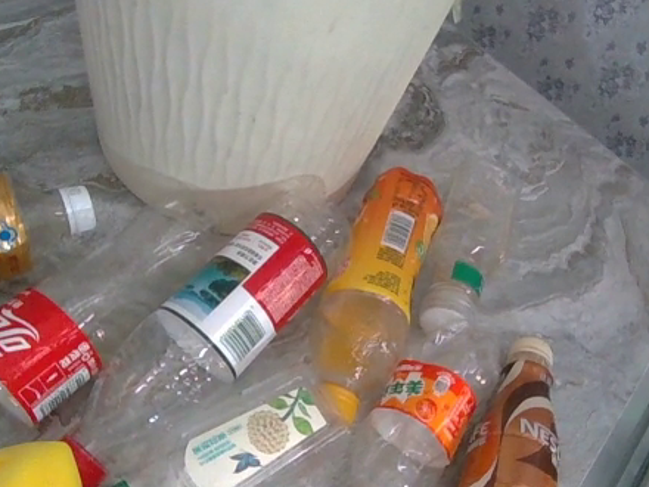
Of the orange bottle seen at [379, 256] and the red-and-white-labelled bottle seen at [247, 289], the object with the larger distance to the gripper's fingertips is the orange bottle.
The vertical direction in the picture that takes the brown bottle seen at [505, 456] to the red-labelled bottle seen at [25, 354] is up.
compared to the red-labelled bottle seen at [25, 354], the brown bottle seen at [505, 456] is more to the right in this shot.
